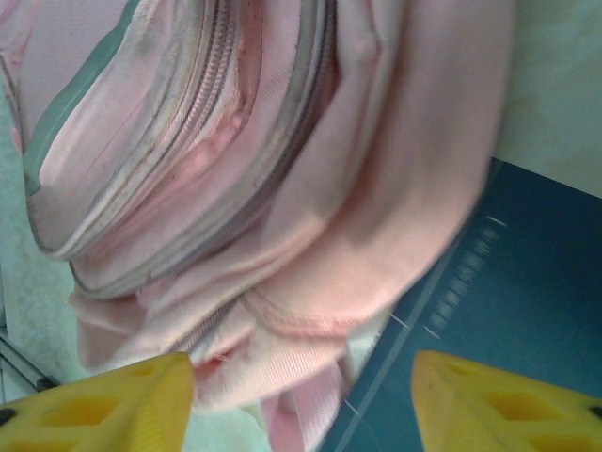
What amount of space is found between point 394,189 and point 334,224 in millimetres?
21

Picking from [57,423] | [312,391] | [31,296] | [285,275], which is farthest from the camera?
[31,296]

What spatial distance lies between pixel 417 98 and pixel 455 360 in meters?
0.071

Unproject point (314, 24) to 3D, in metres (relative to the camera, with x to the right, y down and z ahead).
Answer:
(0.004, -0.058, 0.104)

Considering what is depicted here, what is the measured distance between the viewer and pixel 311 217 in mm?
109

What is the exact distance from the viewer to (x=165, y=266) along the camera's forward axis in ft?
0.509

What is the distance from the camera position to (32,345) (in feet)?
1.603

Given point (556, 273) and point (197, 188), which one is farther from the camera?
point (197, 188)

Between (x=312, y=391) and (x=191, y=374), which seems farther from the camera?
(x=312, y=391)

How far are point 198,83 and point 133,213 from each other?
72 millimetres

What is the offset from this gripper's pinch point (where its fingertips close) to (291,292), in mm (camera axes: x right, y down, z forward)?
(-4, -15, 29)

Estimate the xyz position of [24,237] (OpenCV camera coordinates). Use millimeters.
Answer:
(-350, 10, 464)

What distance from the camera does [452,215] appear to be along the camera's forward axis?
117 millimetres

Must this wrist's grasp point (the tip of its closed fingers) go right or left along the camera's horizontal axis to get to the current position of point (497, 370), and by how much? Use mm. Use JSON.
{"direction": "right", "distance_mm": 41}

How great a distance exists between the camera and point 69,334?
0.397m

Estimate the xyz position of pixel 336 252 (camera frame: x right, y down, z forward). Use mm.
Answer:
(11, 7, 117)

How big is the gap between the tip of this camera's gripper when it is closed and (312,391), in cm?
10.4

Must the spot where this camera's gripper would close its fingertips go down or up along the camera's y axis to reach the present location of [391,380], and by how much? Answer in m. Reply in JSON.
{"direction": "down", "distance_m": 0.026}

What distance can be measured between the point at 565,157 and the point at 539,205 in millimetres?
17

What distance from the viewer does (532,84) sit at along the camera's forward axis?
118 millimetres

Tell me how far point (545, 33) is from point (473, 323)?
0.096 m

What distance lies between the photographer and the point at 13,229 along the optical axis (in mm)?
489

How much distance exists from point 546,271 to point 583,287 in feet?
0.033

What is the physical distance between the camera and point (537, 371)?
117 mm

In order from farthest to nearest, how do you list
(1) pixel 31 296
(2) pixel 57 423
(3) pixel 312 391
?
(1) pixel 31 296 > (3) pixel 312 391 > (2) pixel 57 423

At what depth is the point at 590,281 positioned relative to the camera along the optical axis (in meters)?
0.107
